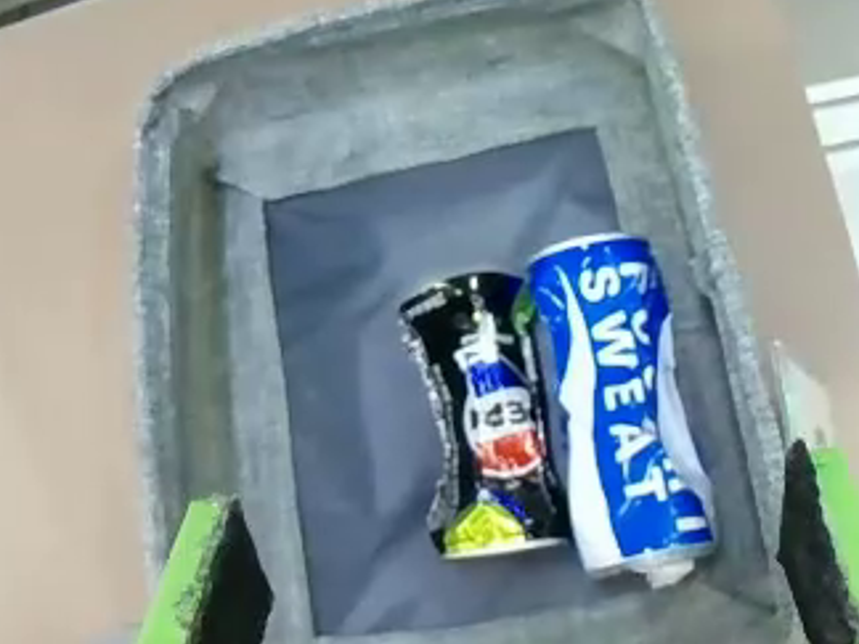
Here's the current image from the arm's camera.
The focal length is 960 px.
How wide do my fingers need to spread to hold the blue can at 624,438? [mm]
44 mm
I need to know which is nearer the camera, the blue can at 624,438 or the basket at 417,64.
the blue can
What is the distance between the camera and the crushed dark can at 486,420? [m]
0.352 m
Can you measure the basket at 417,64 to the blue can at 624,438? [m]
0.193 m
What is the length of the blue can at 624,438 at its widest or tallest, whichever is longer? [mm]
132 mm
